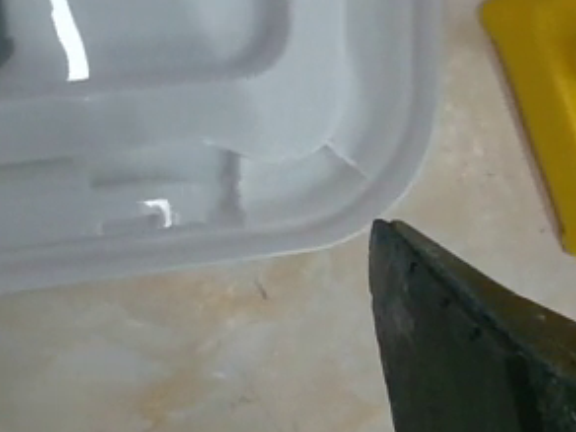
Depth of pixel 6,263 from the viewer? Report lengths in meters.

0.188 m.

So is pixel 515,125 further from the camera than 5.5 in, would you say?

Yep.

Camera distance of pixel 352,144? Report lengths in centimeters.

20.7 cm.

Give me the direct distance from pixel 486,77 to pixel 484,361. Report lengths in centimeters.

13.9 cm.

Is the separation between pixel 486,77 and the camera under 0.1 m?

Nope.

